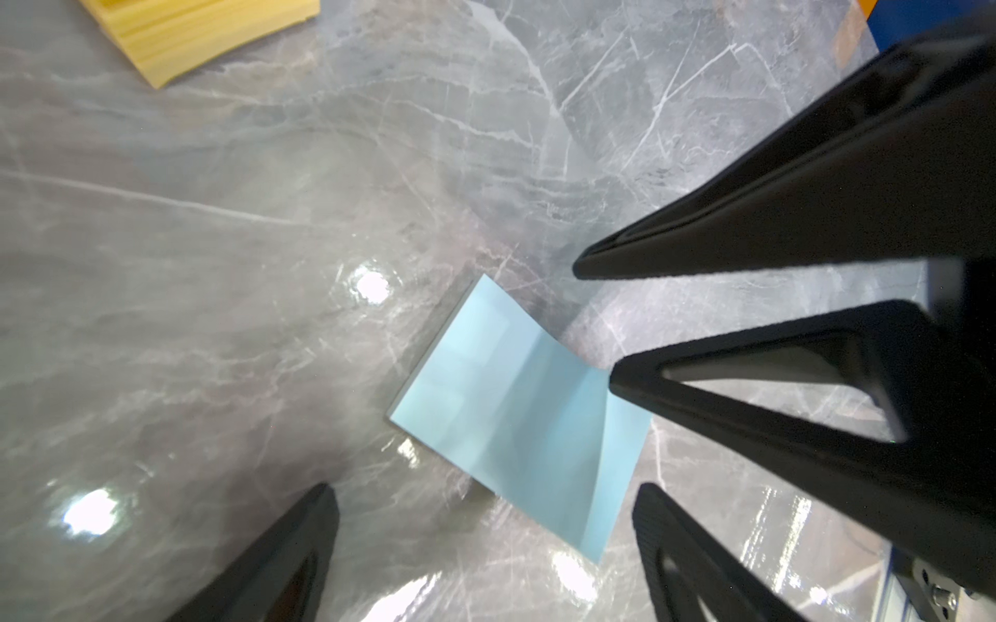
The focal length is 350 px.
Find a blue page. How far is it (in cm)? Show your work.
Location: (506, 405)
Edges: (489, 488), (580, 359)
Apparent span = sqrt((580 - 489)**2 + (488 - 359)**2) = 158 px
Actual span ~ 5.2 cm
Distance from the camera = focal length * actual span / apparent span = 350 * 5.2 / 158 = 11.5 cm
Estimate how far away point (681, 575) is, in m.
0.082
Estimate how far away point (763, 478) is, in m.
0.181
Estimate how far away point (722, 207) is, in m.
0.065
